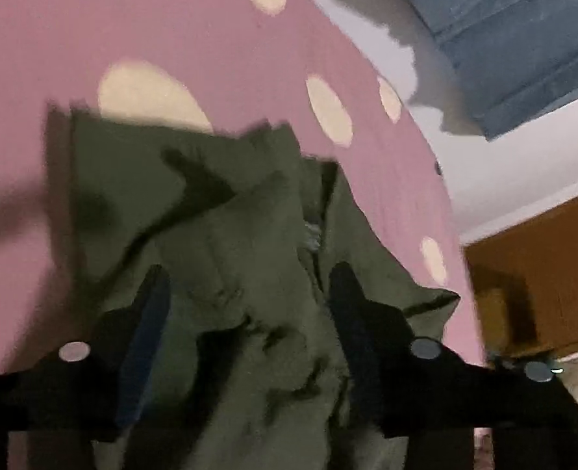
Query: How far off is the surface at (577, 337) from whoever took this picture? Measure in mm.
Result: Approximately 1714 mm.
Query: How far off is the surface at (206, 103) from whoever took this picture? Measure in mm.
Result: Approximately 329 mm.
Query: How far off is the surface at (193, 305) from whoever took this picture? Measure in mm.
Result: Approximately 241 mm.
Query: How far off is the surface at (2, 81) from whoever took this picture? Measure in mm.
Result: Approximately 171 mm.
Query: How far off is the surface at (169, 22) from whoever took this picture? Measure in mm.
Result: Approximately 311 mm.
